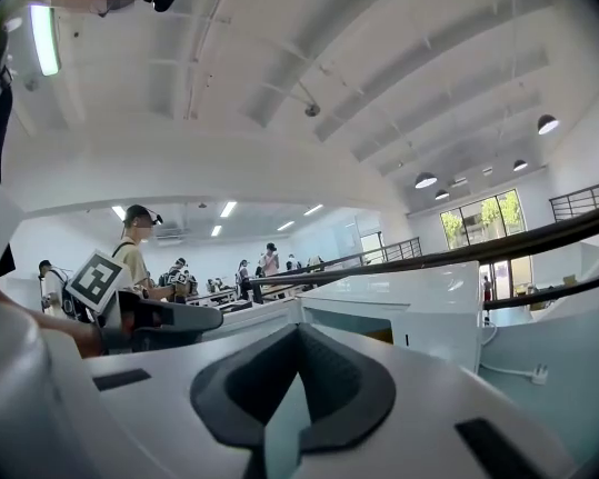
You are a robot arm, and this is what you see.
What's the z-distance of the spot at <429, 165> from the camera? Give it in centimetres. 489.0 cm
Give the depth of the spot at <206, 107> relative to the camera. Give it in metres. 2.102 m
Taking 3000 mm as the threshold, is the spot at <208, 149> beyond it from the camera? nope
